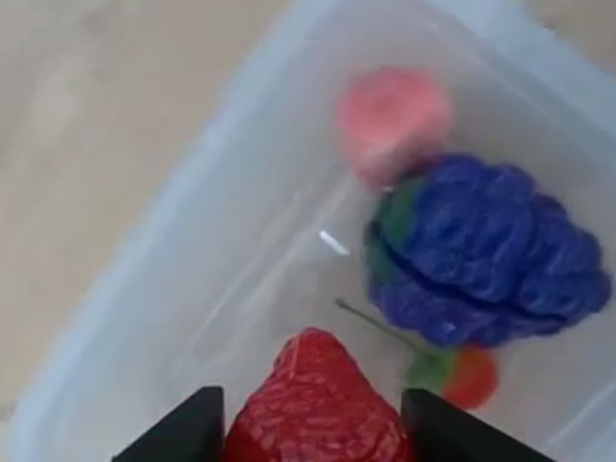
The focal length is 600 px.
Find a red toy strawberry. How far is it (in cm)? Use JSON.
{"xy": [316, 422], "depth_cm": 8.9}
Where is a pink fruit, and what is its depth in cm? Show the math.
Location: (391, 114)
Edge pixels: (341, 150), (441, 85)
Apparent size = sqrt((441 - 341)^2 + (150 - 85)^2) = 119 px
Physical size: about 3.0 cm
Distance from the camera = focal length * physical size / apparent size = 600 * 3.0 / 119 = 15.1 cm
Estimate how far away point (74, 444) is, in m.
0.221
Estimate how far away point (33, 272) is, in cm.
21.3
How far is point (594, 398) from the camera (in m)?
0.177
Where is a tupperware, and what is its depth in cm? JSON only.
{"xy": [228, 257], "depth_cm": 19.2}
